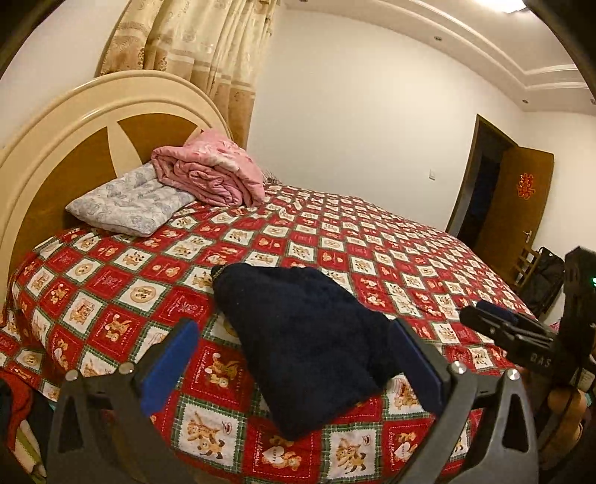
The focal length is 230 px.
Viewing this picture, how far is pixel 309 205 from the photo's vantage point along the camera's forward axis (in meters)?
1.16

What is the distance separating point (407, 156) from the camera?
2.05m

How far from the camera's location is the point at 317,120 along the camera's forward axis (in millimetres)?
1965

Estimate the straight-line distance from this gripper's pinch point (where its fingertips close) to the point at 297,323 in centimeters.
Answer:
18.1

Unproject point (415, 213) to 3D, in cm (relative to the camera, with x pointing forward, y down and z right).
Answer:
(230.1, -47.0, 141.7)

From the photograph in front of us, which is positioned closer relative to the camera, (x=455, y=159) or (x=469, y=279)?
(x=469, y=279)

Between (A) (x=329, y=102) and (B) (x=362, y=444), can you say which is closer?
(B) (x=362, y=444)

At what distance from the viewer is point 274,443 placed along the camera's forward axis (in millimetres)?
201

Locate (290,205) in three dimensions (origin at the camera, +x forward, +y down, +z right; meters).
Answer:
(0.986, -0.215, -0.005)

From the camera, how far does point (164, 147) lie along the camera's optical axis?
73.6 centimetres

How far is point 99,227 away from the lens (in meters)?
0.46

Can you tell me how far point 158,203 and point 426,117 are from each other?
2597 mm

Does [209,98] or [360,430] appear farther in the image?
[209,98]

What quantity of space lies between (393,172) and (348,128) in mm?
671

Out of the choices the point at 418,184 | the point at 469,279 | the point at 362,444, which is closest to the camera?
the point at 362,444

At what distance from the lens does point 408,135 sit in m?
1.95

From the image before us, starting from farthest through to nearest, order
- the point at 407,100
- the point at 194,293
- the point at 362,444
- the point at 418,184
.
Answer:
the point at 418,184
the point at 407,100
the point at 194,293
the point at 362,444

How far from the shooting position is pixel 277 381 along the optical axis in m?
0.23

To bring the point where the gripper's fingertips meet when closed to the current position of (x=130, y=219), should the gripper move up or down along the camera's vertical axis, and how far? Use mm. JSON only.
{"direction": "up", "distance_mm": 126}

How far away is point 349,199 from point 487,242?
7.738 feet

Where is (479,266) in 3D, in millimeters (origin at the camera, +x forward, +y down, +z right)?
(954, 66, 1050)

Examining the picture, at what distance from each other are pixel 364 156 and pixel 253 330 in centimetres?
226.8

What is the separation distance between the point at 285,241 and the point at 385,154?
1.98 meters

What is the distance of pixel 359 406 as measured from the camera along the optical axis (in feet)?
0.82

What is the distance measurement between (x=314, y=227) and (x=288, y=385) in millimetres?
692

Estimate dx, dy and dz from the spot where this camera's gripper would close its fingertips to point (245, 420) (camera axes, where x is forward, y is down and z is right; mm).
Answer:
(91, 170, -56)

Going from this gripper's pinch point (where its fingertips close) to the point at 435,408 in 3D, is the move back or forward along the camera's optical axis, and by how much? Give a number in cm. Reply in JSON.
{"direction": "back", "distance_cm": 7.3}
